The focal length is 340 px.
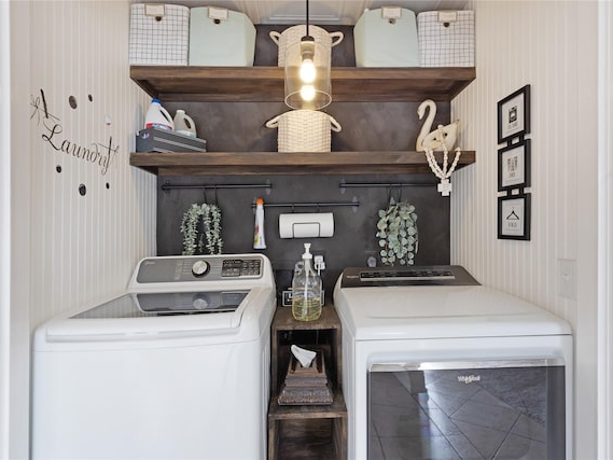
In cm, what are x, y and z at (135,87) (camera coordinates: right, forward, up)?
(-90, 176, 75)

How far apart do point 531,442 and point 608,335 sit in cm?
47

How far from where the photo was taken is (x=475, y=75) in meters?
1.77

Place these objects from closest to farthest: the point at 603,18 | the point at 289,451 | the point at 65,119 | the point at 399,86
the point at 603,18
the point at 65,119
the point at 289,451
the point at 399,86

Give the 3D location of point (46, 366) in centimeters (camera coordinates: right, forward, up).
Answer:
(-77, 99, -40)

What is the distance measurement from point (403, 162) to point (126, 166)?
138cm

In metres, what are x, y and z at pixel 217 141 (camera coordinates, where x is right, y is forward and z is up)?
(-0.55, 2.05, 0.54)

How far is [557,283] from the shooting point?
1202 millimetres

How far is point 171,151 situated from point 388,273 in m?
1.31

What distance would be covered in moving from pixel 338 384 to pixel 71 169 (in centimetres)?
137

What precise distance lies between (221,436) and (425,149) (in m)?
1.55

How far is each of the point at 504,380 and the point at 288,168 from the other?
137 cm

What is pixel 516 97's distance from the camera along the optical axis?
1.41m

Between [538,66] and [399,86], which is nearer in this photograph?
[538,66]

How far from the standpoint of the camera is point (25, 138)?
963mm

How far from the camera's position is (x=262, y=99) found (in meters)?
2.05

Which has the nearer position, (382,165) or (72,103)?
(72,103)

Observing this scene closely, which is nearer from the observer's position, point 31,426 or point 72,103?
point 31,426

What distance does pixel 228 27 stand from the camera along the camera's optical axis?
1.76 m

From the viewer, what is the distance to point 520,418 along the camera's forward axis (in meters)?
1.14

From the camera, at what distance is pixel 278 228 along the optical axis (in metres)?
2.07

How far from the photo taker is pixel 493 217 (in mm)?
1617

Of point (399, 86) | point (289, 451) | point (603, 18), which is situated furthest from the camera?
point (399, 86)
